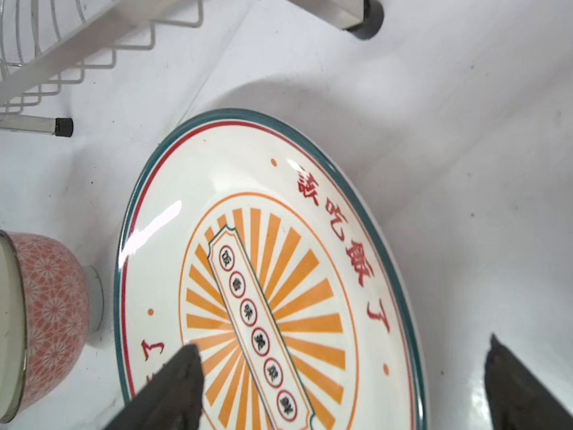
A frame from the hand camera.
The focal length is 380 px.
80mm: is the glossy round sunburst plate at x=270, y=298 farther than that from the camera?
yes
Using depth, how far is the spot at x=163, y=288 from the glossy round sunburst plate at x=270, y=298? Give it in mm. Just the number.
86
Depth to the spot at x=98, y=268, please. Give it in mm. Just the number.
329
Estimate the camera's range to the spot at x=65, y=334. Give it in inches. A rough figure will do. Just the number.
11
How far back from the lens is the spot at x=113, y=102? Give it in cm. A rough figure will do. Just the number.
30
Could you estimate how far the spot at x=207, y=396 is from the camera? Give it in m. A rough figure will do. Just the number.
0.23
